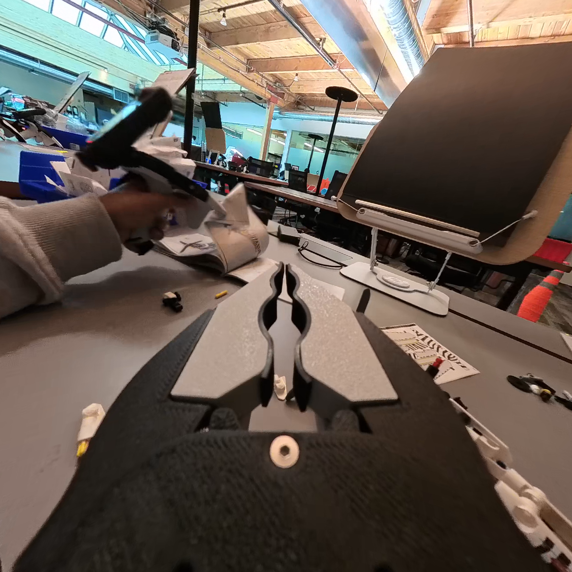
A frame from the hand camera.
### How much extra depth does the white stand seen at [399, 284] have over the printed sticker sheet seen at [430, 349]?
~192mm.

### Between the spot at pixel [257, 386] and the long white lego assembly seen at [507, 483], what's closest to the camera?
The spot at pixel [257, 386].

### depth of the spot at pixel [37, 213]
~223mm.

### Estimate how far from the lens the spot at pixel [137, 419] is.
~59mm.

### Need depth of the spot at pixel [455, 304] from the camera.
~524mm.

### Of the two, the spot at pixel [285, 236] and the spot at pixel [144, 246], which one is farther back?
The spot at pixel [285, 236].

